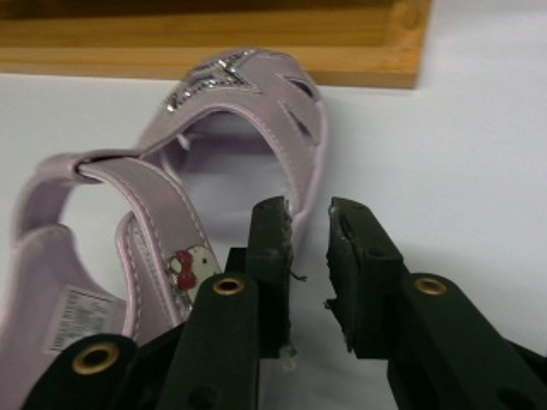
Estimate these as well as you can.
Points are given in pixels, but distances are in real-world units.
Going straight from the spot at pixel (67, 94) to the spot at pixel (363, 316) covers 0.255 metres.
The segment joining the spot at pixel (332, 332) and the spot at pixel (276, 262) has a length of 0.062 metres.
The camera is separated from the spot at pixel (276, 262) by 0.075 metres.
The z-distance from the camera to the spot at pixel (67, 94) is 0.251 metres.
